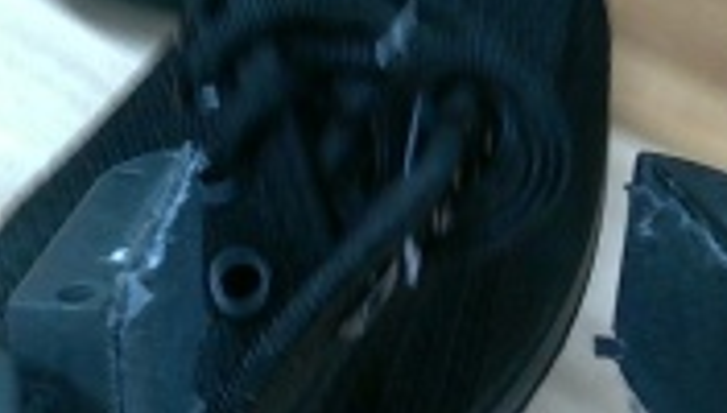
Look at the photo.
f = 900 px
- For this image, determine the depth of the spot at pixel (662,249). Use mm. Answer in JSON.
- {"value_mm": 98}
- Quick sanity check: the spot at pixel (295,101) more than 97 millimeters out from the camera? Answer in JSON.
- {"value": true}
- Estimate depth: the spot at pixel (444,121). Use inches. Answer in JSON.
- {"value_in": 5.5}
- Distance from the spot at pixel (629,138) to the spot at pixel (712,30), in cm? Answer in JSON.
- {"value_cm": 5.1}
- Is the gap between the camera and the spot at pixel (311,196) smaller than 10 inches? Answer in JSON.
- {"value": true}
